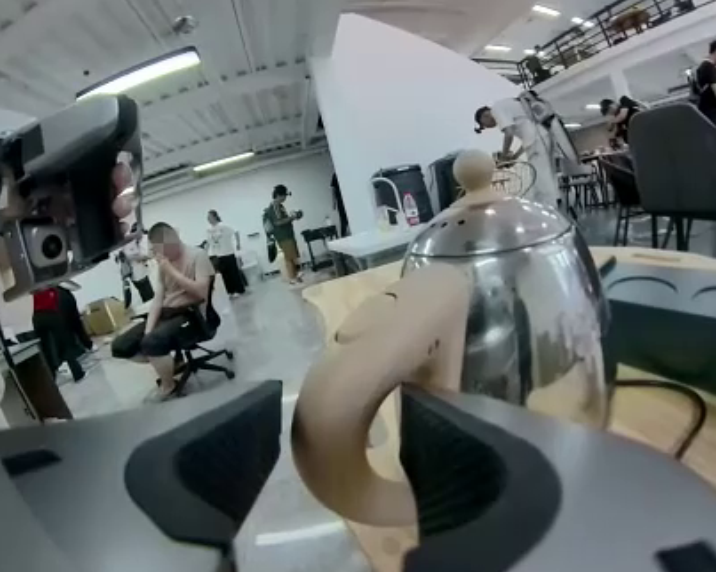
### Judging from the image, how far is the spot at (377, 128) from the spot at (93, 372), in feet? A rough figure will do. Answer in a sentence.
The vector from the spot at (377, 128) to the spot at (93, 372) has a length of 15 ft.

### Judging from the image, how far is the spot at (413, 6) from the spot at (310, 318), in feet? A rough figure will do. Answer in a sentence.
The vector from the spot at (413, 6) to the spot at (310, 318) has a length of 22 ft.

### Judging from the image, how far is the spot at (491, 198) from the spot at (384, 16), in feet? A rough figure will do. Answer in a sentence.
The vector from the spot at (491, 198) to the spot at (384, 16) has a length of 23 ft.

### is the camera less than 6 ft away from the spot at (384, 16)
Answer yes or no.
no

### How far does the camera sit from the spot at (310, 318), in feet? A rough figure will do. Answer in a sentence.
The spot at (310, 318) has a depth from the camera of 9 ft.

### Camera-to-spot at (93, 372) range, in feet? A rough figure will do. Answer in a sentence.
Seen from the camera, the spot at (93, 372) lies at a depth of 8 ft.

